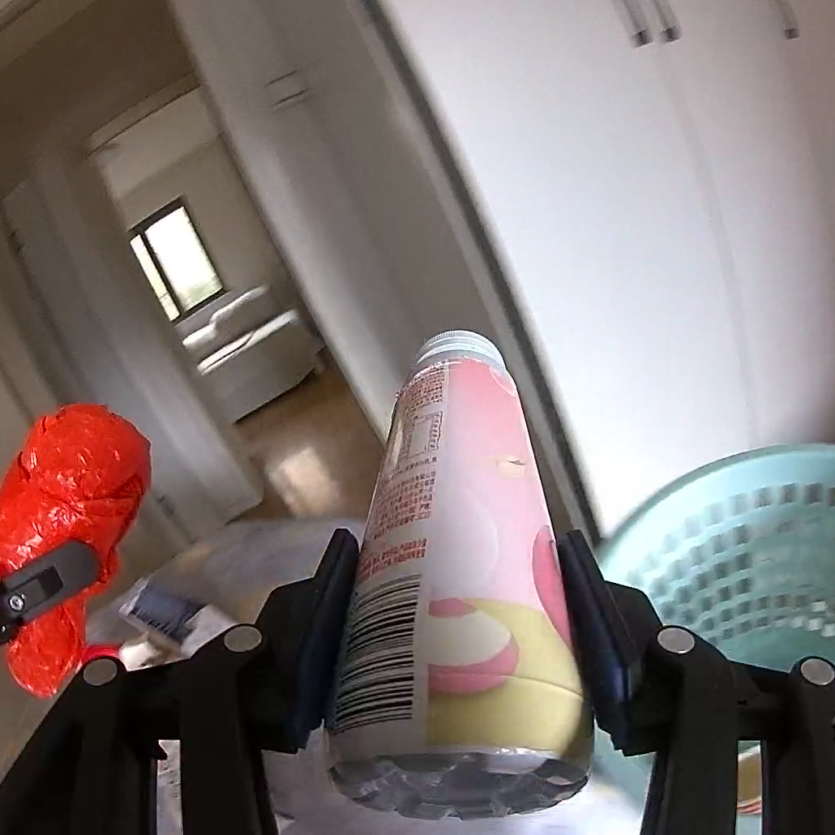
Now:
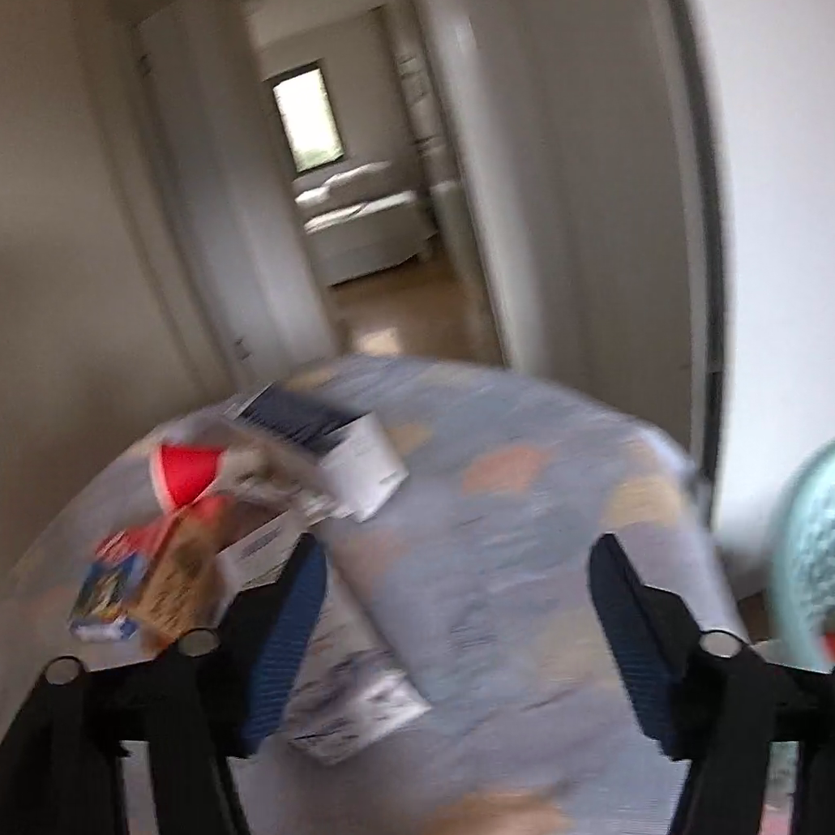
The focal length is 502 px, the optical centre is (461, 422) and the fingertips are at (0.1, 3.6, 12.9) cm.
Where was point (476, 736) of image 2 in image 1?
out of view
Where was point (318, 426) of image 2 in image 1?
[179, 616]
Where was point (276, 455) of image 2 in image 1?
[160, 643]
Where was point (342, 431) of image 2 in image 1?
[194, 620]
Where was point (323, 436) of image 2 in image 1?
[183, 625]
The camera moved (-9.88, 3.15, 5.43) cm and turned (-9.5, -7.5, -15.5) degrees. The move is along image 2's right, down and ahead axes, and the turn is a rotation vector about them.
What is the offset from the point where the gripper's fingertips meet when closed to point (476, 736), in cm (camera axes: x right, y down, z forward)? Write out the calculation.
In image 1: out of view, so can't triangulate
Depth ≈ 17.2 cm
Right of the camera ≈ 0.6 cm
Down from the camera ≈ 12.5 cm
Offset = (right, down, depth) - fingertips = (0.6, 12.5, 17.2) - (0.1, 3.6, 12.9) = (0.5, 8.9, 4.3) cm
Between the fingers? no
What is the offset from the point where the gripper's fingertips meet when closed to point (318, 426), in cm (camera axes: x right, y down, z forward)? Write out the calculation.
In image 1: (179, 616)
Lens distortion: too large to triangulate
Depth ≈ 28.0 cm
Right of the camera ≈ -8.3 cm
Down from the camera ≈ 0.2 cm
Offset = (right, down, depth) - fingertips = (-8.3, 0.2, 28.0) - (0.1, 3.6, 12.9) = (-8.4, -3.4, 15.1) cm
Between the fingers? no
